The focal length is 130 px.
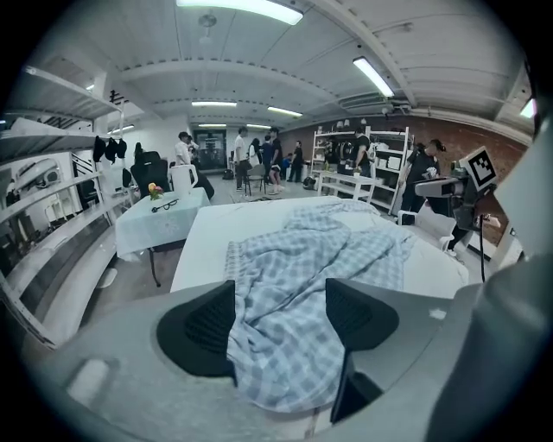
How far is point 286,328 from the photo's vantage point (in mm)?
135

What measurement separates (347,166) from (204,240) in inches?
78.10

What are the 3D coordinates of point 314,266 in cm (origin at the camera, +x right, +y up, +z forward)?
(6.2, -9.0, 22.1)

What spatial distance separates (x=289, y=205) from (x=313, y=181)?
388.0 centimetres

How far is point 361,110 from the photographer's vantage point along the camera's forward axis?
2.657m

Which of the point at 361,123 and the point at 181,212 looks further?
the point at 361,123

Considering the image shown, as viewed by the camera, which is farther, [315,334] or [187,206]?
[187,206]

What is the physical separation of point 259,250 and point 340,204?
1.367 feet

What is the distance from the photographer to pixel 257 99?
3.308 metres

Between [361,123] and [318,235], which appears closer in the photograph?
[318,235]

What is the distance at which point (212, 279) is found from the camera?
0.660 ft

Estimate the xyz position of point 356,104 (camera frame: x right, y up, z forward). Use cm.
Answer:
(202.2, 293.2, 248.6)

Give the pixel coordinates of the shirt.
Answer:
(284, 344)

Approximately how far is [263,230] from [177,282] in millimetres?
247

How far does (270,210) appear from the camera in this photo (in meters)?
0.503

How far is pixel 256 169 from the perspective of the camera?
3.097 m

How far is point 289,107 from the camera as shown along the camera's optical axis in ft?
12.554

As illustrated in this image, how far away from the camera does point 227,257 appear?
0.241m
